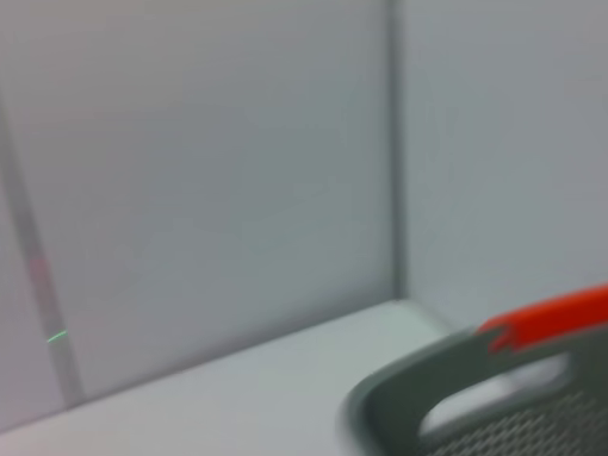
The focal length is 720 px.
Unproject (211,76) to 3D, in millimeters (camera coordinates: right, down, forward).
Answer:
(-88, -144, 699)

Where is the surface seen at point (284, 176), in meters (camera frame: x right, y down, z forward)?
(-0.021, -0.054, 0.766)

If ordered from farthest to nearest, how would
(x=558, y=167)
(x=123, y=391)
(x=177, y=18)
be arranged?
(x=123, y=391) → (x=177, y=18) → (x=558, y=167)

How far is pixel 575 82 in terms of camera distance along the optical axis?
1.796 ft

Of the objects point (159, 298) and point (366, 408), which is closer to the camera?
point (366, 408)

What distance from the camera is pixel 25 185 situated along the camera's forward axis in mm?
672

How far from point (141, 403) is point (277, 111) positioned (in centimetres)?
32.8

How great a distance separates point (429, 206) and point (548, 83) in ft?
0.77

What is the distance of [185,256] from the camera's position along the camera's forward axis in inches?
29.72

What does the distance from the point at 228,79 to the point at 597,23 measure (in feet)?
1.12

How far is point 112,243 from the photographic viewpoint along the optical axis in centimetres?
72.1

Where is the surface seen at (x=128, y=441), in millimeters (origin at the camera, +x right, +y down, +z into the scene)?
(-166, 202, 694)

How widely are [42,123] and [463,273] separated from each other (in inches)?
17.02

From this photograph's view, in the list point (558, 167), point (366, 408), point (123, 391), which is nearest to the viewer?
point (366, 408)

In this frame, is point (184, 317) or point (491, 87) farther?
point (184, 317)

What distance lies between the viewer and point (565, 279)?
1.986 ft

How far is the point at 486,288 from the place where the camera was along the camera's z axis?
71.9cm

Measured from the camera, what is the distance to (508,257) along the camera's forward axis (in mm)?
672

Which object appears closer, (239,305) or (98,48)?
(98,48)

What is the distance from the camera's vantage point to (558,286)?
0.61m

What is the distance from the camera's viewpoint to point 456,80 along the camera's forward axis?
0.68m

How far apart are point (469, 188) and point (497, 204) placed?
45mm

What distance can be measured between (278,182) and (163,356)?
22.5cm
